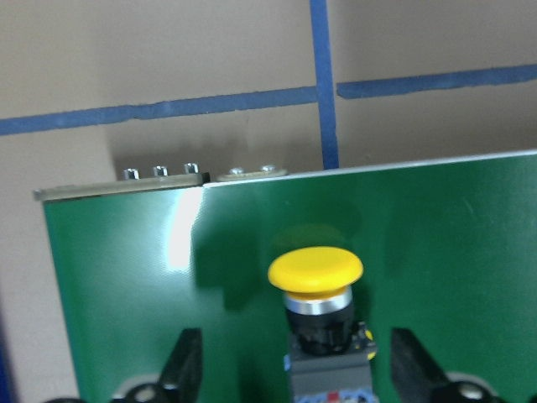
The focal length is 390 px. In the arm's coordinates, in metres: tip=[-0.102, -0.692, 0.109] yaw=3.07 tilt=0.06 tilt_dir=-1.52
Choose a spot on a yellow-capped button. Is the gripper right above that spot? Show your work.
Yellow-capped button: pixel (315, 270)
Spot straight below the gripper: (299, 333)
Error right in the image ≈ 0.008 m
Error up in the image ≈ 0.028 m
Image right, in the arm's axes = (cos(yaw), sin(yaw)) = (cos(3.07), sin(3.07)) = (-0.997, 0.072)
Image up, in the arm's axes = (-sin(yaw), cos(yaw)) = (-0.072, -0.997)
Move = error right · image right + error up · image up = 0.008 · (-0.997, 0.072) + 0.028 · (-0.072, -0.997) = (-0.010, -0.027) m
Target = tip + move = (-0.102, -0.692) + (-0.010, -0.027) = (-0.112, -0.719) m
Distance to move = √((-0.010)² + (-0.027)²) = 0.029 m
Lined up (within 0.02 m)? 0.029 ≥ 0.02, so no
